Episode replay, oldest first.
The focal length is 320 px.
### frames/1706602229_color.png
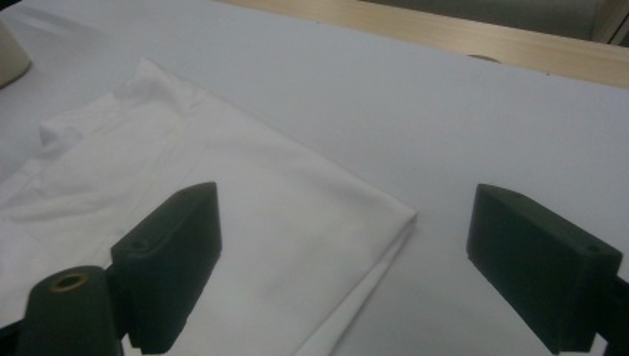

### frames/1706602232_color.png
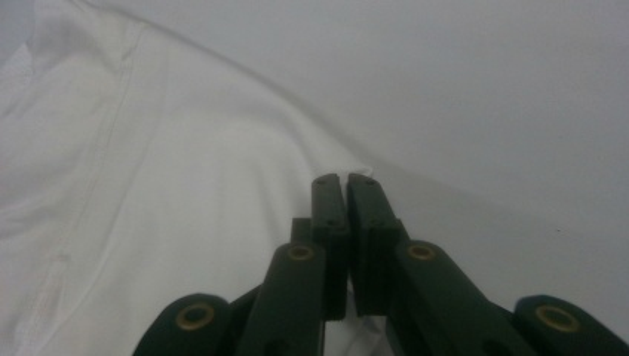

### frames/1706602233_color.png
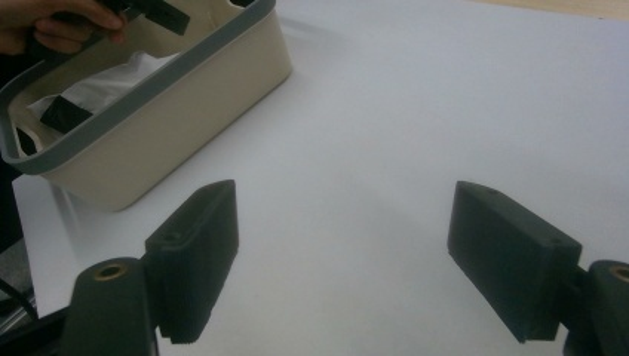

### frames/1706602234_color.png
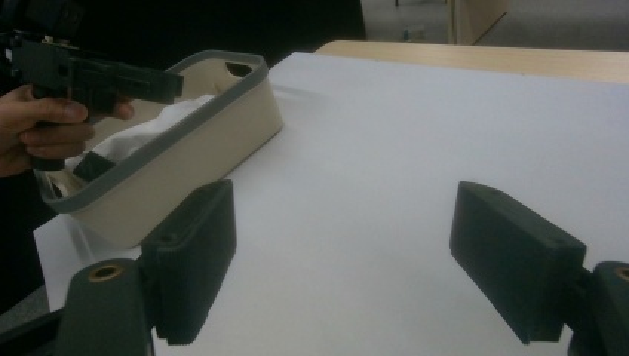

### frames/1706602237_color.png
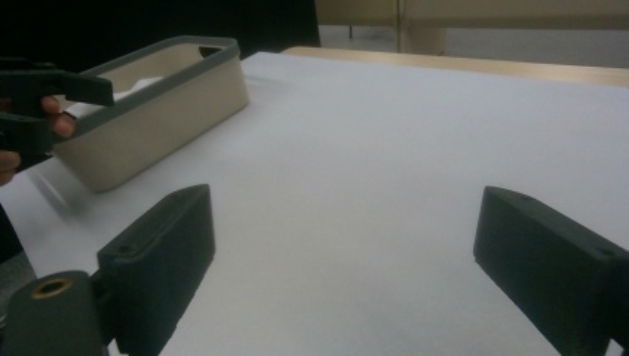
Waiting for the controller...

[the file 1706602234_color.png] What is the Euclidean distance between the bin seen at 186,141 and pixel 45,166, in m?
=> Around 0.122 m, point to point.
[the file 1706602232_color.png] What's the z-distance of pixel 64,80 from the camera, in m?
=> Estimated at 0.190 m.
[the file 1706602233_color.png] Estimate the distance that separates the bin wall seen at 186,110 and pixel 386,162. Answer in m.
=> They're about 0.183 m apart.
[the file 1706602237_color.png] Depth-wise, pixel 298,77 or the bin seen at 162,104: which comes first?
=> The closer one is the bin seen at 162,104.
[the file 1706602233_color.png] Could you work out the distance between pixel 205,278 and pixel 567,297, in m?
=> They're about 0.078 m apart.
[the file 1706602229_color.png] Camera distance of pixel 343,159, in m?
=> I'd estimate 0.211 m.
